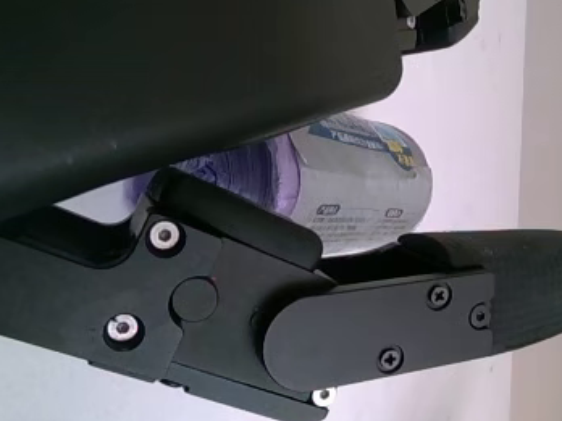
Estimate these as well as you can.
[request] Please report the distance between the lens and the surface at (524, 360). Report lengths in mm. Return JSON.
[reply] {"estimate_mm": 548}
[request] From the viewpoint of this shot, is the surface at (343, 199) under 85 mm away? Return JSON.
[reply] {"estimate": false}
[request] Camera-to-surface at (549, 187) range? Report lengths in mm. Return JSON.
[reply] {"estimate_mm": 506}
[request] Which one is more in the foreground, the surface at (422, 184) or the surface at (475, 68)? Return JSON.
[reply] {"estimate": "surface at (422, 184)"}
